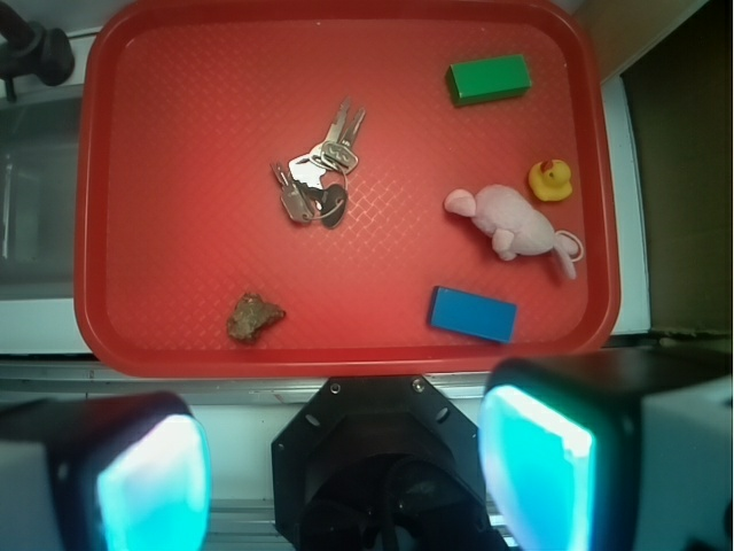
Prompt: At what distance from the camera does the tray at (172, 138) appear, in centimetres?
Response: Close to 29.4cm.

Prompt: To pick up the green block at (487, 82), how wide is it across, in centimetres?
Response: About 3.3cm across.

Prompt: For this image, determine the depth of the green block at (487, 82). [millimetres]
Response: Roughly 289mm.

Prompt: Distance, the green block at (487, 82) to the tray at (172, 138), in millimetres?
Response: Approximately 253mm.

